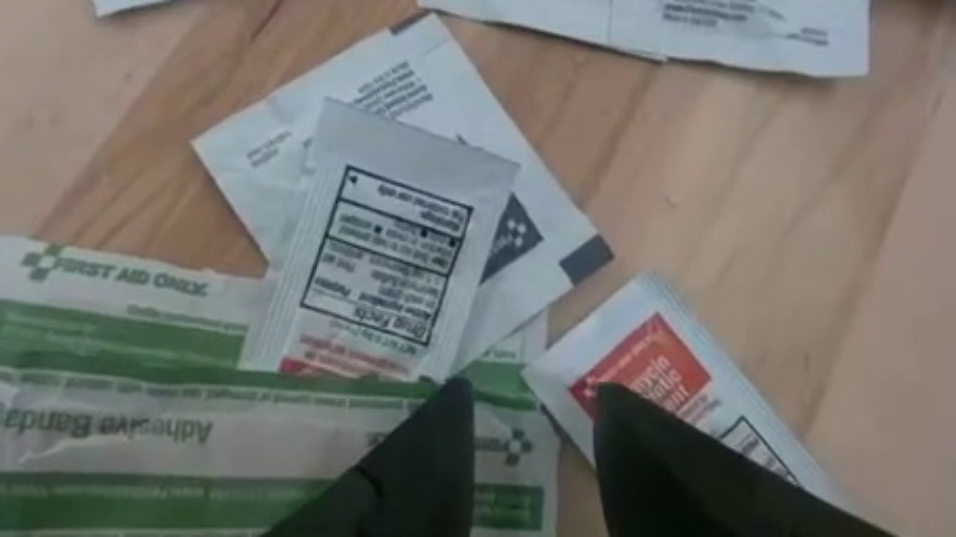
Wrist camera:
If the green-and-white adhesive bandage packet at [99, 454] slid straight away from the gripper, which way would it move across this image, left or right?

left

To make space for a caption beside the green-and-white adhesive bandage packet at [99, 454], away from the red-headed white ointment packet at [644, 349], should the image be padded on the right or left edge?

left

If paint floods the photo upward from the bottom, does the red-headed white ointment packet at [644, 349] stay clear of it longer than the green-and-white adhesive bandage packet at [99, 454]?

yes

